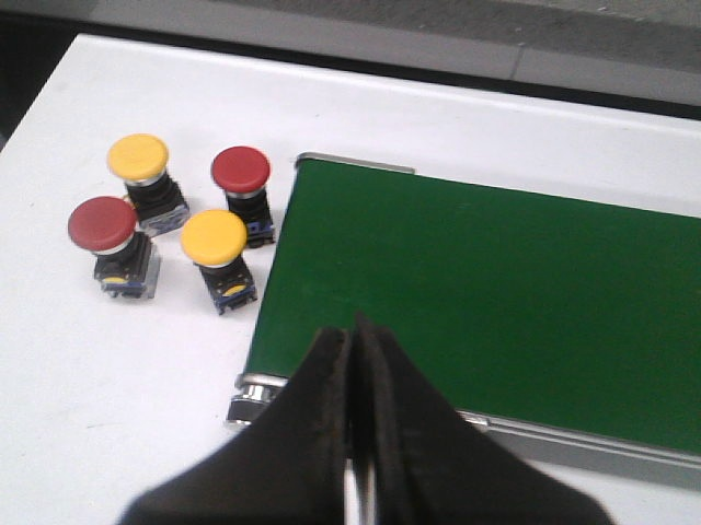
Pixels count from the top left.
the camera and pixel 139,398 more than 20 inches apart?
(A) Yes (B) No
B
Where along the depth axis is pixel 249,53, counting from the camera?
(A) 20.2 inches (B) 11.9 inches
A
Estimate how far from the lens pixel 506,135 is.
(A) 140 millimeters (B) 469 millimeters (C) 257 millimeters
B
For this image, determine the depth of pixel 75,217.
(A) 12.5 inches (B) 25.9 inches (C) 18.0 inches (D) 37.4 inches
A
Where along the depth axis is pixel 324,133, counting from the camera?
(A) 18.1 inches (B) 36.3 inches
A
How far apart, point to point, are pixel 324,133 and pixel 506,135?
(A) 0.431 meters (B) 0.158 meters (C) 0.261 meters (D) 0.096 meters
B
